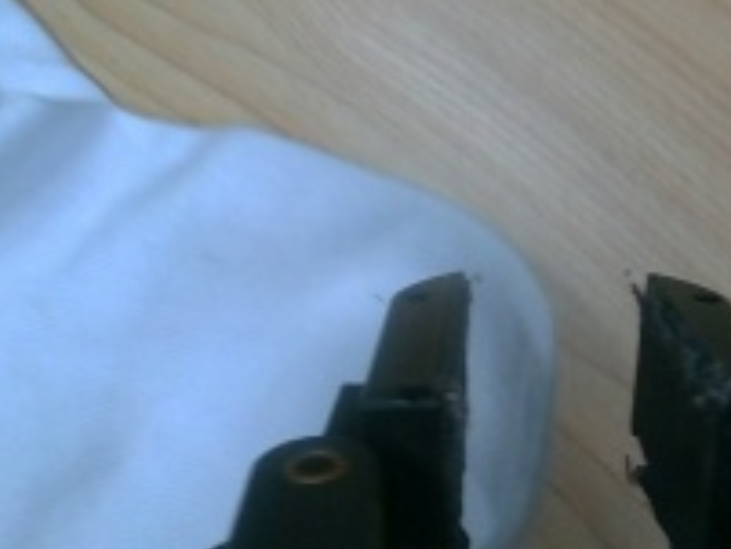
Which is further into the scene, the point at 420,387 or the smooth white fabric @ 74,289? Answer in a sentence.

Of the pair the point at 420,387 and the smooth white fabric @ 74,289, the one farther out is the smooth white fabric @ 74,289.

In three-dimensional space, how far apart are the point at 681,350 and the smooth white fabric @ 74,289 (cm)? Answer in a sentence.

In the real scene, the point at 681,350 and the smooth white fabric @ 74,289 are separated by 10.6cm, point to point.

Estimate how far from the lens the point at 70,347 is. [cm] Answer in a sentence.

From the viewpoint of this photo, the point at 70,347 is 14.3cm away.

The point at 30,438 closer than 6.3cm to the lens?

No.

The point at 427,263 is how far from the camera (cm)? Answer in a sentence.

Looking through the camera, the point at 427,263 is about 14.2cm away.

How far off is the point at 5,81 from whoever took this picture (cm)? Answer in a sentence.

The point at 5,81 sits 16.1cm from the camera.

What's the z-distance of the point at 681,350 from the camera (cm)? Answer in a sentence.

Seen from the camera, the point at 681,350 lies at a depth of 8.2cm.

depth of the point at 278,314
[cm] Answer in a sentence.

The estimated depth of the point at 278,314 from the camera is 14.3cm.

